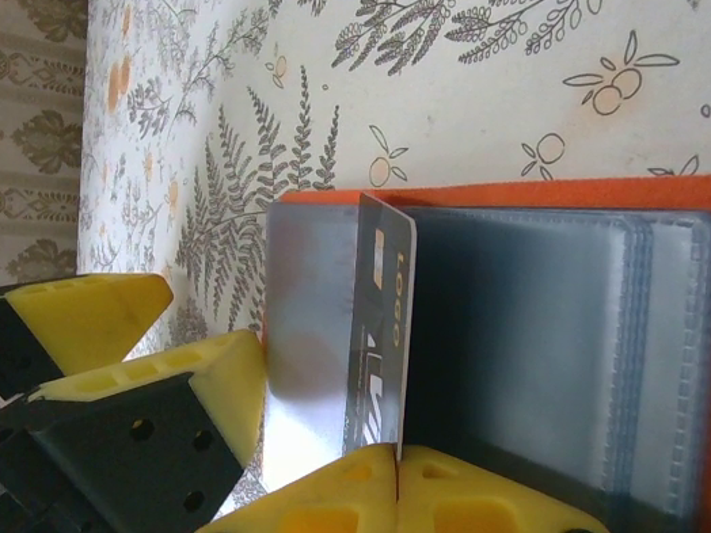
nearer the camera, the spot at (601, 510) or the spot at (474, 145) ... The spot at (601, 510).
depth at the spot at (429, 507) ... 6.8 cm.
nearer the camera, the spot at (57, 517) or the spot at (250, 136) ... The spot at (57, 517).
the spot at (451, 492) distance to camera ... 7.1 cm.
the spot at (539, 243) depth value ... 8.3 cm.
